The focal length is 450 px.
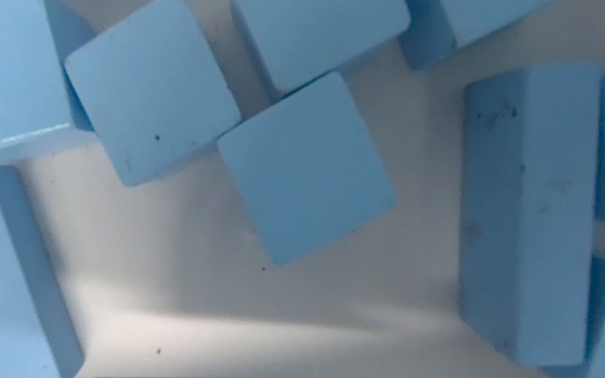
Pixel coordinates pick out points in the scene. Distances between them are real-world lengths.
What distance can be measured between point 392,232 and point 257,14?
0.067 meters

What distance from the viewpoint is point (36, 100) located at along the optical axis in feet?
0.307

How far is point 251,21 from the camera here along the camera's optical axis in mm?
98

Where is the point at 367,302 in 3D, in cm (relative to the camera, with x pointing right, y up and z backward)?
(1.7, -3.0, -13.4)

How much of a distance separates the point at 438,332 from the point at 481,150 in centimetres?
4.8

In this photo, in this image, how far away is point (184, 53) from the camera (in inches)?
3.82

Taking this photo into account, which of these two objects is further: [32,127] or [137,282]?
[137,282]

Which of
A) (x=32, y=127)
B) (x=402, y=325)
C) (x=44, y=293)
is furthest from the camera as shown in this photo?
(x=402, y=325)

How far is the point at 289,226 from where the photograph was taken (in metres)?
0.101

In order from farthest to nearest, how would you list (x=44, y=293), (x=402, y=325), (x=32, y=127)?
(x=402, y=325), (x=44, y=293), (x=32, y=127)

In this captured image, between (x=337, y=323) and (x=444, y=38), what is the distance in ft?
0.242

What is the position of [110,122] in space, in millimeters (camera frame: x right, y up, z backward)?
(-43, 14, -96)

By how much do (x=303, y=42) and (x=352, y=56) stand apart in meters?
0.011

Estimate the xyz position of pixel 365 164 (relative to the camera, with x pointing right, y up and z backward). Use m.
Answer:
(0.012, 0.005, -0.102)

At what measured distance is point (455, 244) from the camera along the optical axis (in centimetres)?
13.6

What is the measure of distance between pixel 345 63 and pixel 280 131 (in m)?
0.020

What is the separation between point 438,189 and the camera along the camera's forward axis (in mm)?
134

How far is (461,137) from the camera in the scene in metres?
0.134

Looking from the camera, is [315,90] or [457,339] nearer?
[315,90]

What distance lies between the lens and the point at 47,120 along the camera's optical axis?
94 mm

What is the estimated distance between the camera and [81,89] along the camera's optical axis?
0.311 ft

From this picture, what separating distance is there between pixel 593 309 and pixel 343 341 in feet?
0.189
